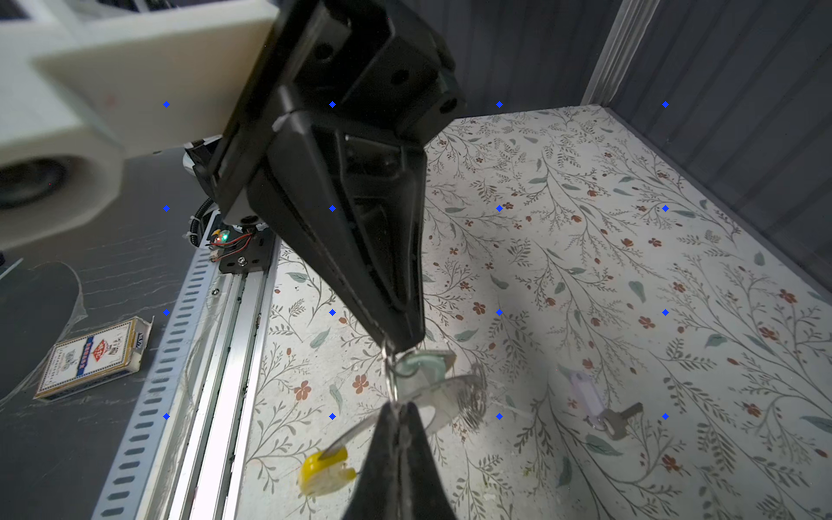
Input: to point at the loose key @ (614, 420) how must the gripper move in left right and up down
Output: right 8.6 inches, down 7.3 inches
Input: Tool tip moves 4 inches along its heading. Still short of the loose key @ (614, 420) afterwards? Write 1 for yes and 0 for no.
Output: 1
